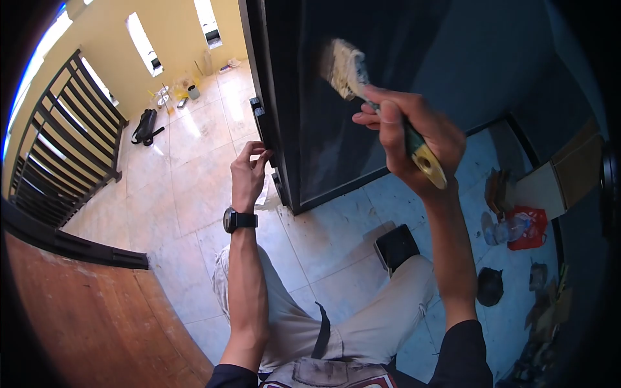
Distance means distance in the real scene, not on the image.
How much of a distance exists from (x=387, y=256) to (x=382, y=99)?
75.1 cm

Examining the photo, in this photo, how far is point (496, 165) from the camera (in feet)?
3.151

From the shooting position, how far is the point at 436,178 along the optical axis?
13.2cm

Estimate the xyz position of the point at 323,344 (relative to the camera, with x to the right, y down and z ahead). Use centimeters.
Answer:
(3.2, 36.3, 37.4)

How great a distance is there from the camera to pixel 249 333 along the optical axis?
0.272 m

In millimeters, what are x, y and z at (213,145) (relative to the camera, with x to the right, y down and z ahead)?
(-516, -250, 973)

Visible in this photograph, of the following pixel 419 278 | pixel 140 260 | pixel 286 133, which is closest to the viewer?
pixel 286 133

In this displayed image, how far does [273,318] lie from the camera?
1.185ft

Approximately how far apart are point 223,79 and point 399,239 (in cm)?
147.1

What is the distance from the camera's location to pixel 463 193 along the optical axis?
2.889ft

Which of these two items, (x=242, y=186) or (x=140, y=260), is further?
(x=140, y=260)

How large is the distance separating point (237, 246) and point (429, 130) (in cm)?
33.3

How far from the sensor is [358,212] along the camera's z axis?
0.845 m

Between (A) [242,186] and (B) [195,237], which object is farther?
(B) [195,237]

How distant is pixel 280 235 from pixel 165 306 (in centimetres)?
63.9

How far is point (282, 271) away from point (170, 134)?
1.072m

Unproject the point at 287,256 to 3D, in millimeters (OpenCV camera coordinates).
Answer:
(-90, 262, 779)

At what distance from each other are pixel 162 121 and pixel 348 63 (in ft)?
4.615

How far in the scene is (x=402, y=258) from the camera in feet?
2.568

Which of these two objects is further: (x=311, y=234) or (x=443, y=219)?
(x=311, y=234)

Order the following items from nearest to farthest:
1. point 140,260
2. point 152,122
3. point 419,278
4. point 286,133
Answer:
point 286,133, point 419,278, point 140,260, point 152,122

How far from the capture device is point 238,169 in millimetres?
374

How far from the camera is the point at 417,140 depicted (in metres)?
0.134
